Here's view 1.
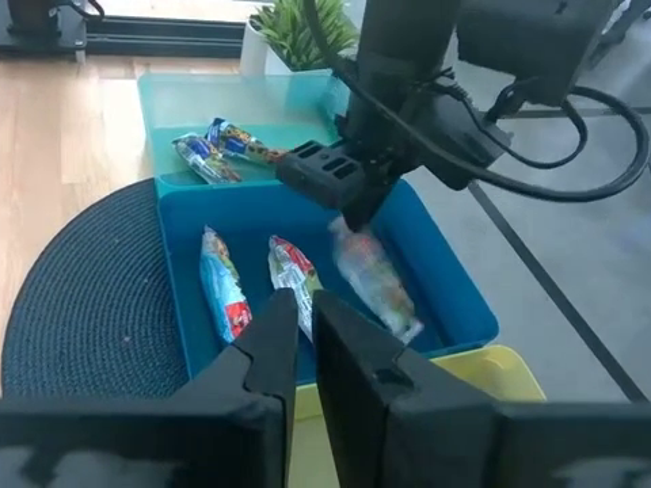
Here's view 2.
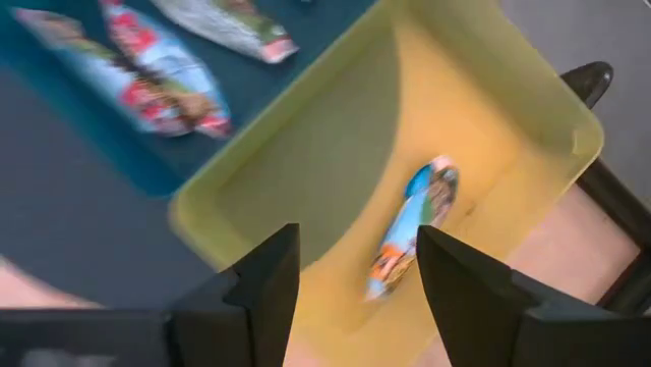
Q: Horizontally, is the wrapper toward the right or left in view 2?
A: right
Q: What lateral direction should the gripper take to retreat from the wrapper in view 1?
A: right
